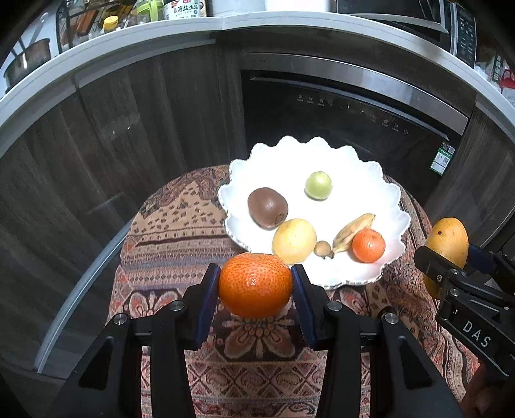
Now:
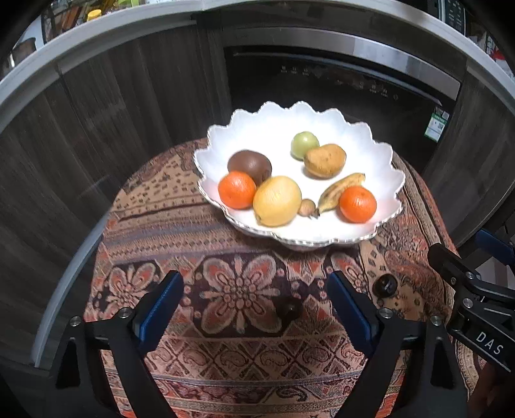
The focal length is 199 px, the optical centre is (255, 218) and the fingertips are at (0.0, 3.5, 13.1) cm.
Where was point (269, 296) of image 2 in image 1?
[285, 325]
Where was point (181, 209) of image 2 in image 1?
[202, 240]
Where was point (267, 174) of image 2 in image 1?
[284, 214]
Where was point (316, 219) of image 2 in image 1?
[331, 259]
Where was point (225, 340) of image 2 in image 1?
[245, 364]
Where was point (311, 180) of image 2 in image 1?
[323, 219]
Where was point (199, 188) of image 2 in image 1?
[223, 225]
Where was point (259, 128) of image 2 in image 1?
[277, 162]
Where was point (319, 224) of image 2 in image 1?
[333, 263]
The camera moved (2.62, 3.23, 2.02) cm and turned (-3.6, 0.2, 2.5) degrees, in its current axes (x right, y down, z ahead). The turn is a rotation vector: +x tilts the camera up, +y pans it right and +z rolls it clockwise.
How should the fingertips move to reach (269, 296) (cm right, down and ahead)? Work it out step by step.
Match in image 1: (285, 325)
Lens distortion: too large to triangulate
Depth by eye ≈ 20.4 cm
Right of the camera ≈ 1.6 cm
Down from the camera ≈ 8.4 cm
From the fingertips = (right, down, depth) − fingertips = (1.6, 8.4, 20.4) − (0.0, 3.5, 13.1) = (1.6, 4.9, 7.3) cm
If I closed now, would that point be between the fingertips? no
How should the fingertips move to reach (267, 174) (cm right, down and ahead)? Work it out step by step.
Match in image 1: (284, 214)
Lens distortion: small
Corrected for the turn = (284, 214) rotated by (3.6, -0.2, -2.5) degrees = (283, 200)
Parallax in y = 200 − 174 = 26 px
Pixels from centre = 200 − 218 = -18 px
Depth = (focal length × move down − pixels from centre × move ahead) ÷ parallax = (199 × 3.23 − (-18) × 2.02) ÷ 26 = (642.77 − (-36.36)) ÷ 26 = 679.13 ÷ 26 = 26.1 cm
Right of the camera = (x − centre x) × depth ÷ focal length = (267 − 255) × 26.1 ÷ 199 = 1.6 cm
Down from the camera = (y − centre y) × depth ÷ focal length = (174 − 218) × 26.1 ÷ 199 = -5.8 cm
From the fingertips = (right, down, depth) − fingertips = (1.6, -5.8, 26.1) − (0.0, 3.5, 13.1) = (1.6, -9.3, 13.0) cm
If I closed now, would that point be between the fingertips? no
